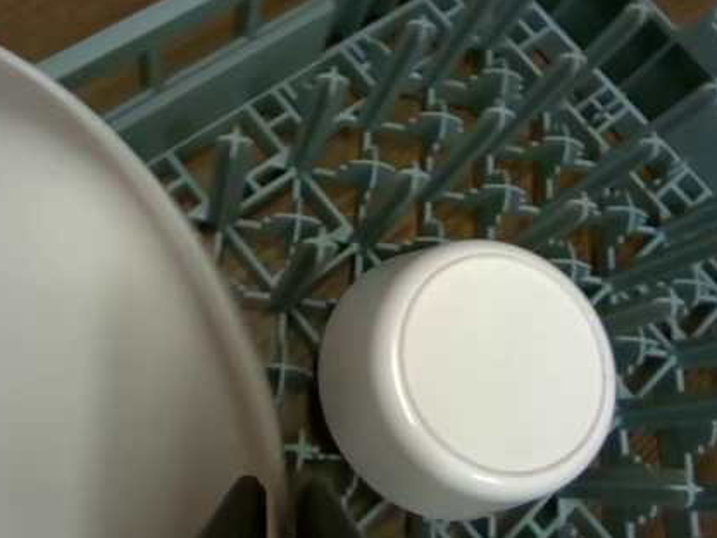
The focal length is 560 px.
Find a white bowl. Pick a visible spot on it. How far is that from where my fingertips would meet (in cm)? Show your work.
Where the fingertips would meet: at (278, 508), depth ≈ 9.5 cm
White bowl: at (466, 359), depth ≈ 20.4 cm
Ahead = object depth - fingertip depth = 20.4 - 9.5 = 10.9 cm
Right of the fingertips ≈ 6.8 cm
Down from the fingertips ≈ -1.4 cm
Straight-line distance = √(ahead² + right² + down²) = √(10.9² + 6.8² + (-1.4)²) = 12.9 cm
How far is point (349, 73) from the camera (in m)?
0.322
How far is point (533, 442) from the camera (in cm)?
20.2
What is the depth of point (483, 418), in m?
0.200
